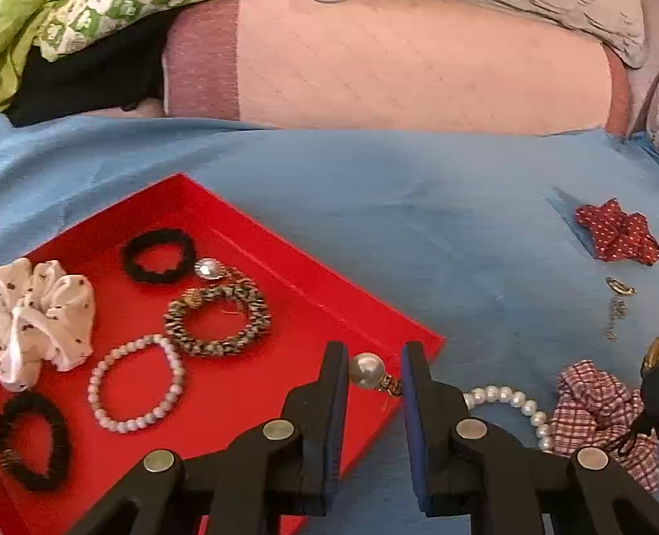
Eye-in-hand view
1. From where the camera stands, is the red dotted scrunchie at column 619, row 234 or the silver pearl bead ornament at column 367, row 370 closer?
The silver pearl bead ornament.
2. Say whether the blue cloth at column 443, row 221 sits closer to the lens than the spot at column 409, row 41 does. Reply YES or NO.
YES.
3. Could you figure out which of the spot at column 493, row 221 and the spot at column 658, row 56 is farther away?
The spot at column 658, row 56.
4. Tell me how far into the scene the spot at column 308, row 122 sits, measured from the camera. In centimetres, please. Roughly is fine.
48 centimeters.
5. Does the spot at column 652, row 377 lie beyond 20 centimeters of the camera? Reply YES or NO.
NO.
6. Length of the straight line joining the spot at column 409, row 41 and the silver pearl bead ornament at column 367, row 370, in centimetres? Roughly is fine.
47 centimeters.
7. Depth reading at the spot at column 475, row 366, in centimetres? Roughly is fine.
23 centimeters.
